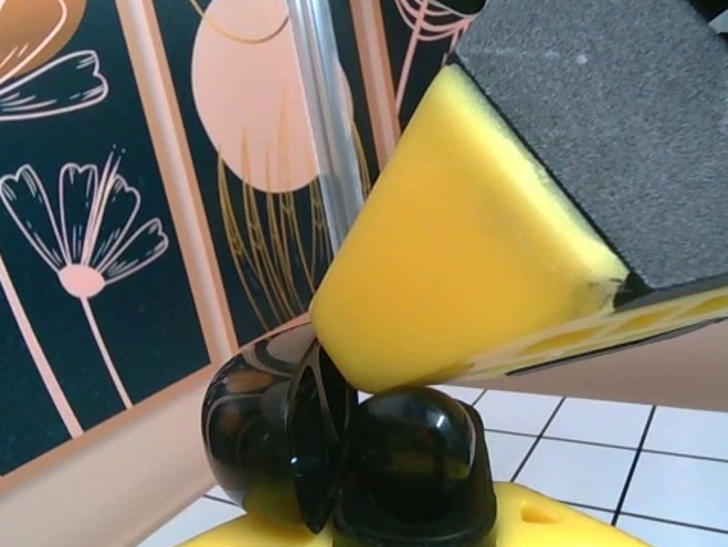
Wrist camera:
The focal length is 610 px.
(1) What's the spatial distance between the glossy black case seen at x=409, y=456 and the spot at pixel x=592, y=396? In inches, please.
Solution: It's about 28.0 in.
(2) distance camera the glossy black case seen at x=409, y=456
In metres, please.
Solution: Looks like 0.072 m.
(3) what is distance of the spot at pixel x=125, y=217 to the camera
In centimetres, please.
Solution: About 61.2 cm.
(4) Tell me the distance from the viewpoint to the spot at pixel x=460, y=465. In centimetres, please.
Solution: Somewhere near 7.2 cm.
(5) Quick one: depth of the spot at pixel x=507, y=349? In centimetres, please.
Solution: 7.1 cm or so.
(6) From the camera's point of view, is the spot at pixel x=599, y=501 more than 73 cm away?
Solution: No.
